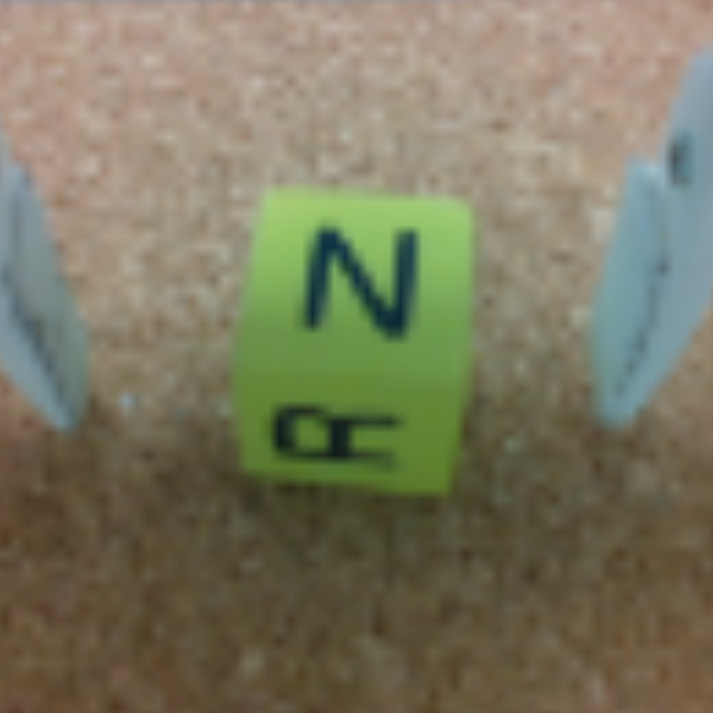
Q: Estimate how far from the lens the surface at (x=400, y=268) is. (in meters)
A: 0.173 m
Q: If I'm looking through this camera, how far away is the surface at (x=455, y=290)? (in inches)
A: 6.7 in
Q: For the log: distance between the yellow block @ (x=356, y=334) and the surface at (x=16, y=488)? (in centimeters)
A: 6.7 cm
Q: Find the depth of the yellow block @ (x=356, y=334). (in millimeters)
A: 167 mm
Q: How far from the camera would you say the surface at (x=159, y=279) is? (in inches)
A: 8.6 in
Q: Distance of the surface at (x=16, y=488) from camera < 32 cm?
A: yep
